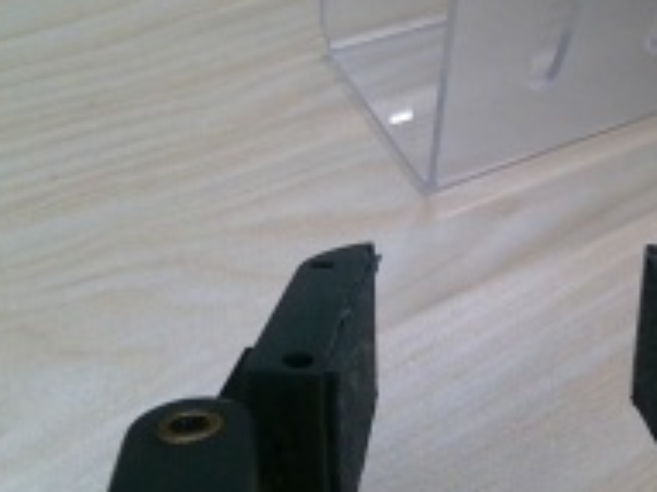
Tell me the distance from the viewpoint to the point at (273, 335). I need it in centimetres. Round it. About 9 cm
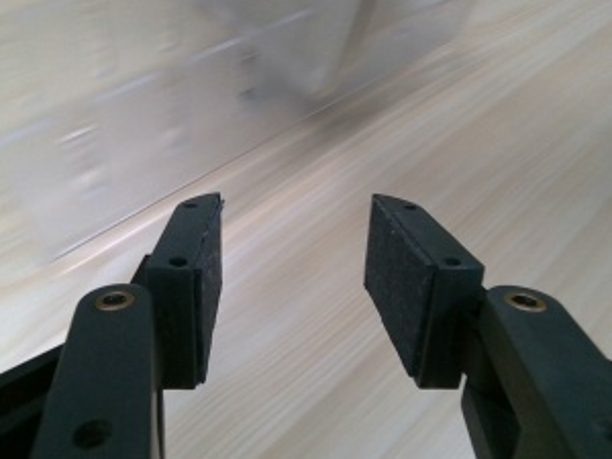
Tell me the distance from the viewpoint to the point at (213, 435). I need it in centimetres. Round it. About 15 cm
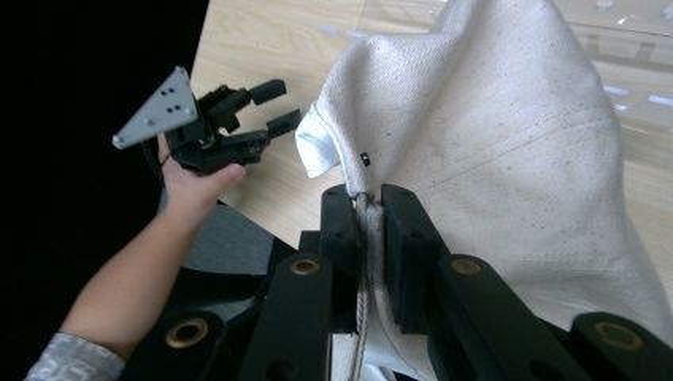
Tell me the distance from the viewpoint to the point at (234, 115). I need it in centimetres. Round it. About 39 cm
